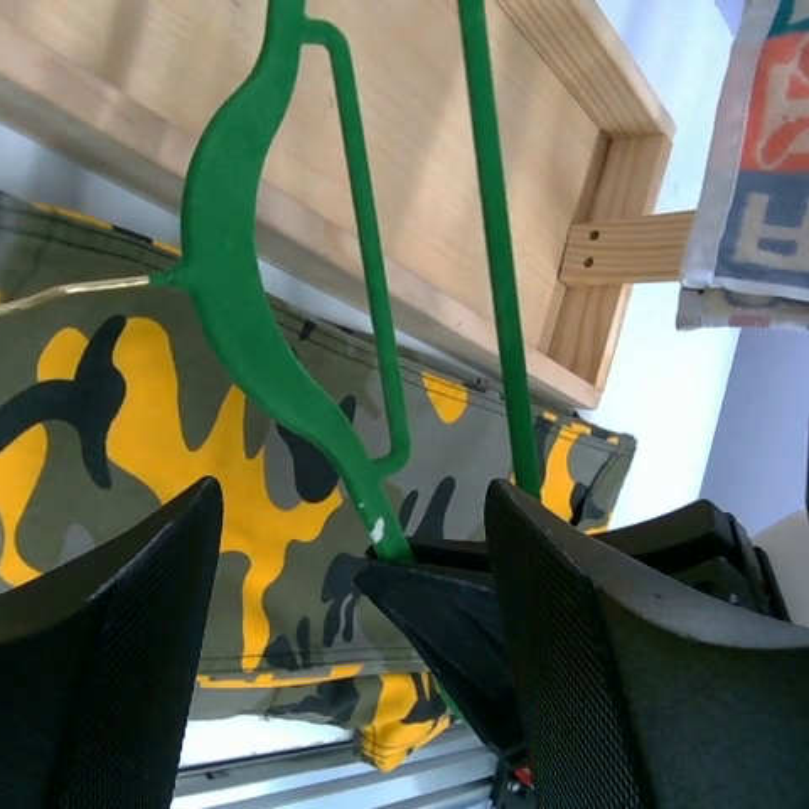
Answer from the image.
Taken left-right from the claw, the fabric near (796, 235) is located 8 inches to the right.
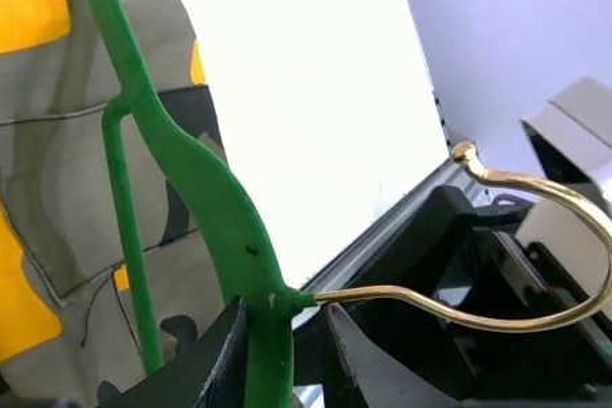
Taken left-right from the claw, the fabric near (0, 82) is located 4 inches to the left.
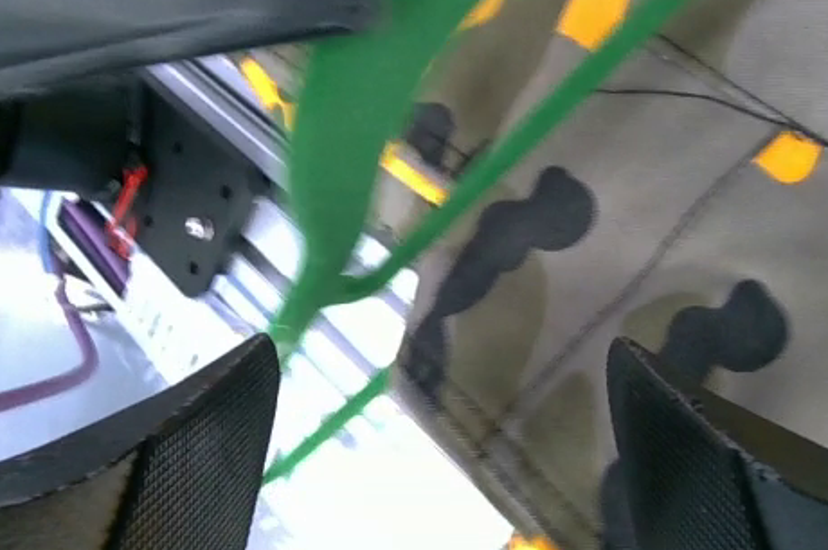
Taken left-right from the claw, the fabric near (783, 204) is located 3 inches to the right.
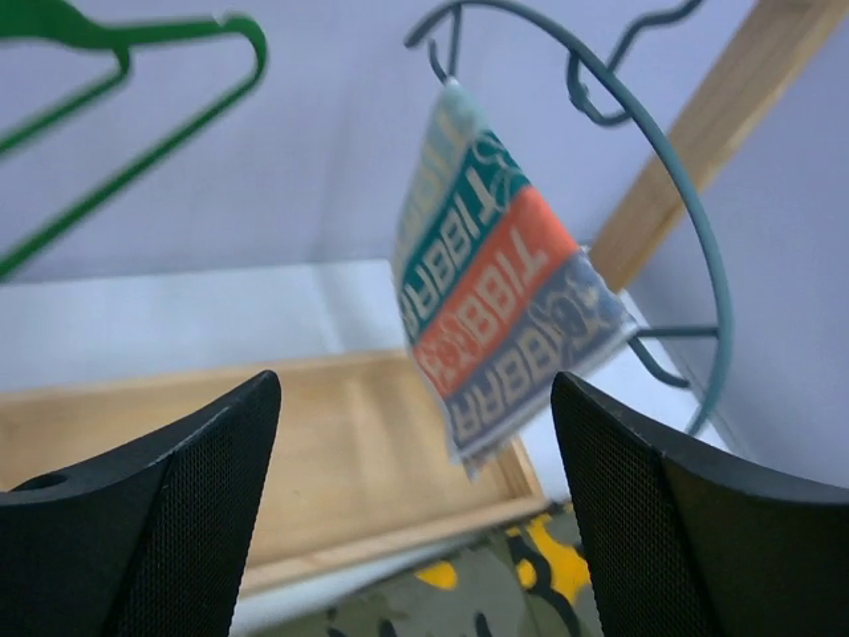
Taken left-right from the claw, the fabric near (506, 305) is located 3 inches to the right.
